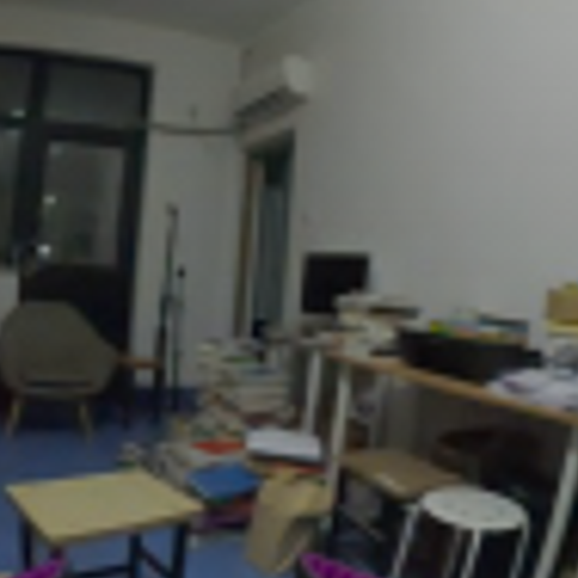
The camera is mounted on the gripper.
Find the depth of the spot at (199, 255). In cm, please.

455 centimetres

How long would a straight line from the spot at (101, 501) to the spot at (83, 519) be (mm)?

116 millimetres

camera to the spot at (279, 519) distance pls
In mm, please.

1828 millimetres

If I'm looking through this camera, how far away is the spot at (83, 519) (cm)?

106 centimetres

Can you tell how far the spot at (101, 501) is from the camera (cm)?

118 centimetres

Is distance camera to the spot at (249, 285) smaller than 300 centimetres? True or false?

false

